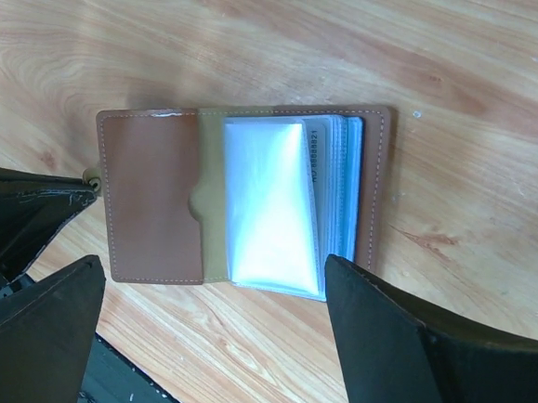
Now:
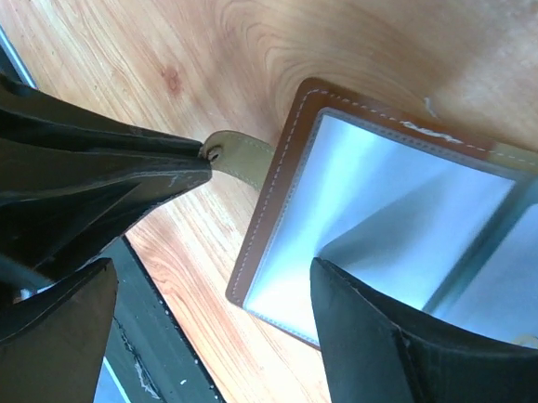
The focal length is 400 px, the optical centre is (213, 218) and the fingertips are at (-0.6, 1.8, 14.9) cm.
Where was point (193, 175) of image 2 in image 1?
[82, 194]
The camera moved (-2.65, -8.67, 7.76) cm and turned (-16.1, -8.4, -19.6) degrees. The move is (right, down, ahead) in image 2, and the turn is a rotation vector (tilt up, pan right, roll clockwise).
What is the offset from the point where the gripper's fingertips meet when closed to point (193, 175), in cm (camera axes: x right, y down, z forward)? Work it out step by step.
Same point in image 1: (82, 194)
Lens distortion: small
Without the rotation = (82, 194) rotated by (16.1, 8.4, 19.6) degrees = (172, 46)
Shift in y = 46 - 175 = -129 px
Pixels from centre = 46 - 218 = -172 px
Depth = (focal length · move down - pixels from centre · move ahead) / shift = (400 · (-8.67) - (-172) · 7.76) / (-129) = (-3468 - (-1334.72)) / (-129) = -2133.28 / (-129) = 16.5 cm
Right of the camera = (x - centre x) · depth / focal length = (193 - 213) · 16.5 / 400 = -0.8 cm
Down from the camera = (y - centre y) · depth / focal length = (175 - 218) · 16.5 / 400 = -1.8 cm
From the fingertips = (right, down, depth) - fingertips = (-0.8, -1.8, 16.5) - (-0.6, 1.8, 14.9) = (-0.2, -3.6, 1.6) cm
If I closed now, would that point be between the fingertips? no
